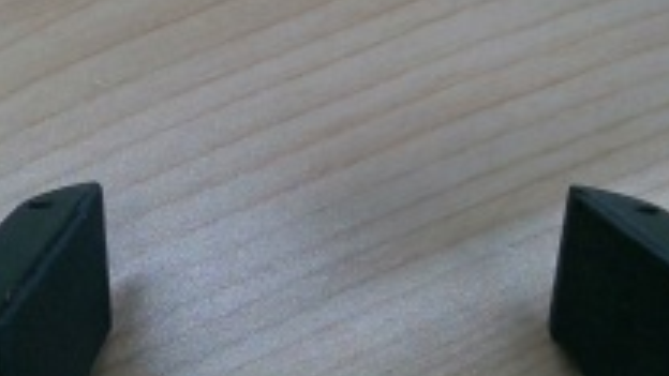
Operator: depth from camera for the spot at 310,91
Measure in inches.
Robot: 5.1 in, roughly.
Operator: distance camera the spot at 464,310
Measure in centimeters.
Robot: About 11.1 cm.
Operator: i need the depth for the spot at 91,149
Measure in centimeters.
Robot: Approximately 11.9 cm.
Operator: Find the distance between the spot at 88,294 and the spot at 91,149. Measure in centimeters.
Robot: It comes to 4.1 cm.
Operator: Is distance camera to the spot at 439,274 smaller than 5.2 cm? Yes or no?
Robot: no
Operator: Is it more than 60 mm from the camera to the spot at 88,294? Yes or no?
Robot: yes
